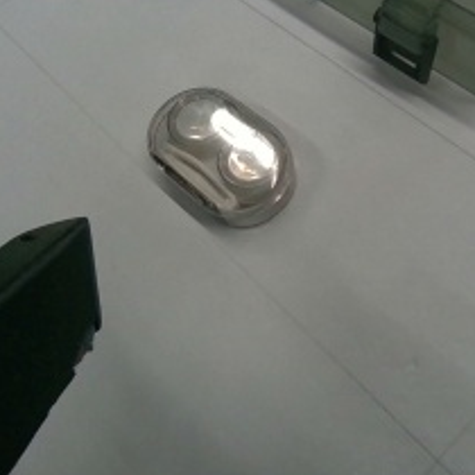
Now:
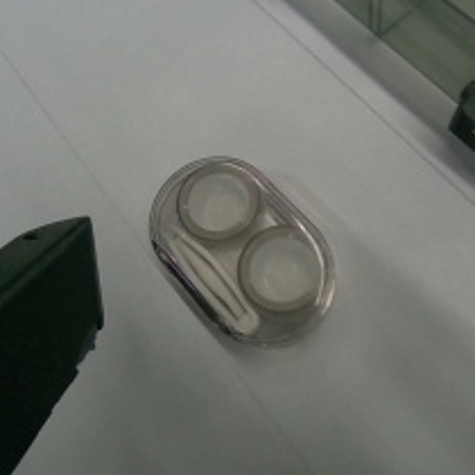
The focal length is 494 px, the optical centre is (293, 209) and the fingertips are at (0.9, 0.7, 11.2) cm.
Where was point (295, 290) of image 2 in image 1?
[264, 173]
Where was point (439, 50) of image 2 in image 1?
out of view
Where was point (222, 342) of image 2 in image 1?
[210, 229]
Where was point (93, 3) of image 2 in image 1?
[91, 1]
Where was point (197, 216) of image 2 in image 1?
[185, 131]
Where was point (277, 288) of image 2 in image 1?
[250, 172]
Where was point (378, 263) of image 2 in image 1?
[329, 157]
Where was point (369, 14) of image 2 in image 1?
out of view
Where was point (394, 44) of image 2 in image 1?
[328, 0]
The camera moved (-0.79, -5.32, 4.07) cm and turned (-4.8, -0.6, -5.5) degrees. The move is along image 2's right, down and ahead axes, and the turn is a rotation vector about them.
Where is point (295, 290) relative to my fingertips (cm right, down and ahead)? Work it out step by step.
In image 1: (264, 173)
Lens distortion: small
Without the rotation = (264, 173) rotated by (4.8, 0.6, 5.5) degrees = (275, 129)
Disparity in y = 129 - 290 = -161 px
Pixels from centre = 129 - 209 = -80 px
Depth = (focal length * move down - pixels from centre * move ahead) / disparity = (494 * (-5.32) - (-80) * 4.07) / (-161) = (-2628.08 - (-325.6)) / (-161) = -2302.48 / (-161) = 14.3 cm
Right of the camera = (x - centre x) * depth / focal length = (295 - 293) * 14.3 / 494 = 0.1 cm
Down from the camera = (y - centre y) * depth / focal length = (290 - 209) * 14.3 / 494 = 2.3 cm
From the fingertips = (right, down, depth) - fingertips = (0.1, 2.3, 14.3) - (0.9, 0.7, 11.2) = (-0.8, 1.6, 3.1) cm
If I closed now, would that point be between the fingertips? no
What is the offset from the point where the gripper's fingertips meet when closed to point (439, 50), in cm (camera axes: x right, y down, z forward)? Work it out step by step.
In image 1: out of view, so can't triangulate
Depth ~ 15.2 cm
Right of the camera = (x - centre x) * depth / focal length = (439 - 293) * 15.2 / 494 = 4.5 cm
Down from the camera = (y - centre y) * depth / focal length = (50 - 209) * 15.2 / 494 = -4.9 cm
From the fingertips = (right, down, depth) - fingertips = (4.5, -4.9, 15.2) - (0.9, 0.7, 11.2) = (3.6, -5.6, 4.0) cm
If I closed now, would that point be between the fingertips? no
